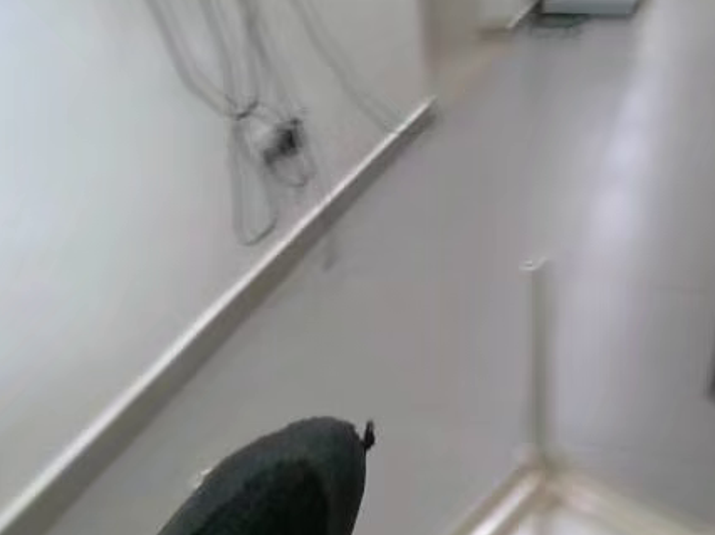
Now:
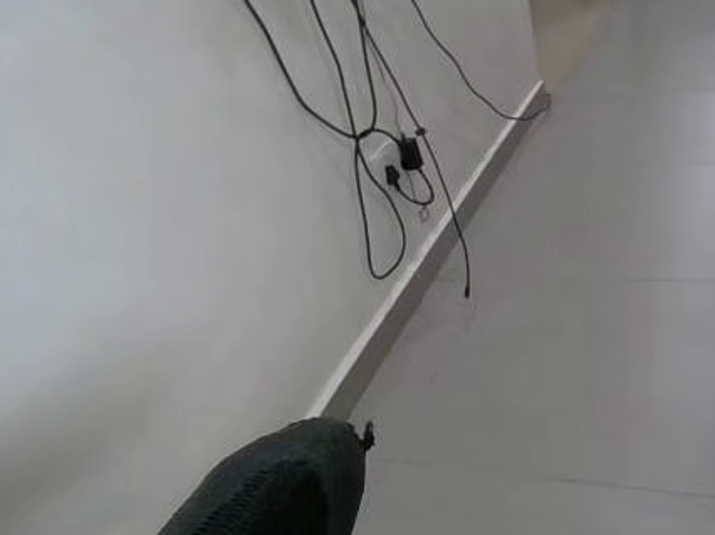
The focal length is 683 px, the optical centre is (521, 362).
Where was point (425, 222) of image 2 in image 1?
[299, 203]
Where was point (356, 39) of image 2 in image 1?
[242, 28]
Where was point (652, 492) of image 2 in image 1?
[457, 427]
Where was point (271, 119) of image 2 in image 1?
[157, 86]
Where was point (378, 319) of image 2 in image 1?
[244, 280]
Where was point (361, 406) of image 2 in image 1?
[219, 352]
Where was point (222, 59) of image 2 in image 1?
[116, 27]
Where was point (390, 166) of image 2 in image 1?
[267, 149]
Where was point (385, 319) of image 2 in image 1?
[251, 281]
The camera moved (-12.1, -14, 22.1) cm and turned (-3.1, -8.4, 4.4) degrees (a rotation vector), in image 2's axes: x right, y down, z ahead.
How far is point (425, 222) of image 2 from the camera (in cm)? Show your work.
In image 1: (299, 203)
Lens distortion: small
Corrected for the turn = (299, 203) rotated by (3.1, 8.4, -4.4) degrees = (391, 184)
Parallax in y = 184 − 222 = -38 px
Pixels from centre = 184 − 362 = -178 px
Depth = (focal length × move down − pixels from centre × move ahead) ÷ parallax = (683 × (-14) − (-178) × 22.1) ÷ (-38) = (-9562 − (-3933.8)) ÷ (-38) = -5628.2 ÷ (-38) = 148.1 cm
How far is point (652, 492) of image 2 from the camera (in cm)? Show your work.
In image 1: (457, 427)
Lens distortion: small
Corrected for the turn = (457, 427) rotated by (3.1, 8.4, -4.4) degrees = (561, 391)
Parallax in y = 391 − 492 = -101 px
Pixels from centre = 391 − 362 = 29 px
Depth = (focal length × move down − pixels from centre × move ahead) ÷ parallax = (683 × (-14) − 29 × 22.1) ÷ (-101) = (-9562 − 640.9) ÷ (-101) = -10202.9 ÷ (-101) = 101.0 cm
